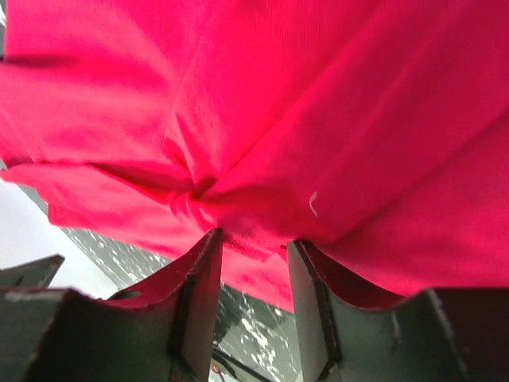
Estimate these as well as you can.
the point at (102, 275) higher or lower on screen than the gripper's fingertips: lower
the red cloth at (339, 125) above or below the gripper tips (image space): above
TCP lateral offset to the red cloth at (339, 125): right 2.7 cm
